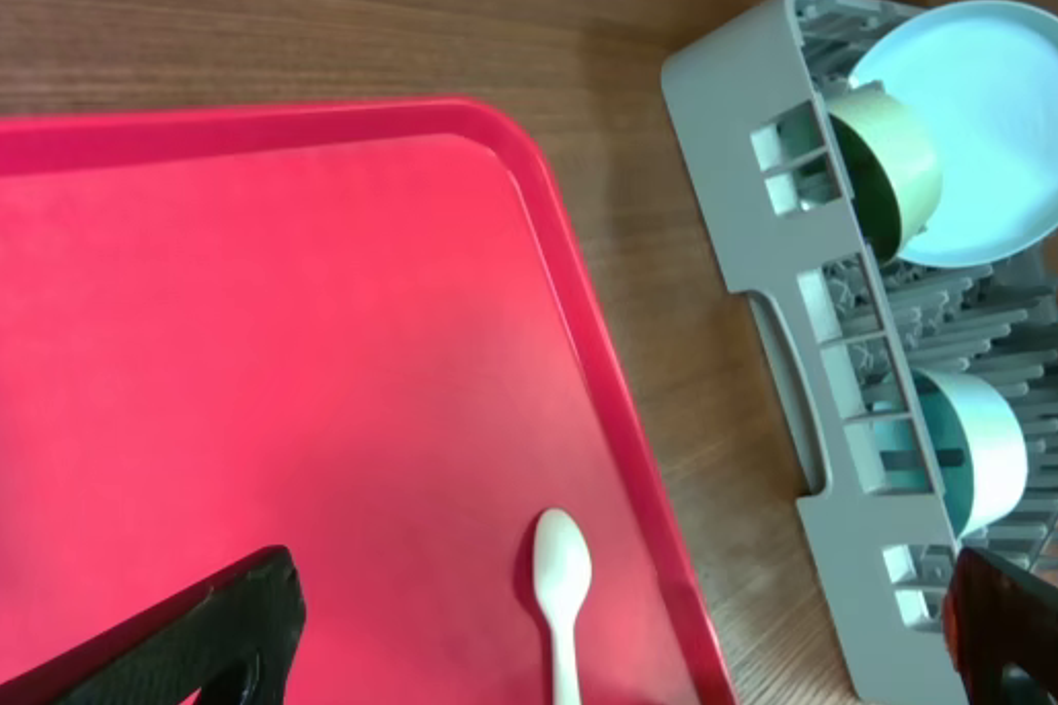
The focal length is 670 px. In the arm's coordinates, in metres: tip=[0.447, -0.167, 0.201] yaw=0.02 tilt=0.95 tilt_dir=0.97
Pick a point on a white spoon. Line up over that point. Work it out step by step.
White spoon: at (561, 560)
Spot straight below the gripper: (277, 541)
Gap right in the picture ≈ 0.126 m
Gap up in the picture ≈ -0.009 m
Picture right, in the arm's axes = (cos(yaw), sin(yaw)) = (cos(0.02), sin(0.02)) = (1.000, 0.020)
Picture up, in the arm's axes = (-sin(yaw), cos(yaw)) = (-0.020, 1.000)
Move = gap right · picture right + gap up · picture up = 0.126 · (1.000, 0.020) + (-0.009) · (-0.020, 1.000) = (0.126, -0.006) m
Target = tip + move = (0.447, -0.167) + (0.126, -0.006) = (0.573, -0.173) m
Length of the move = √(0.126² + (-0.006)²) = 0.126 m
Already lined up (within 0.02 m)? 0.126 ≥ 0.02, so no
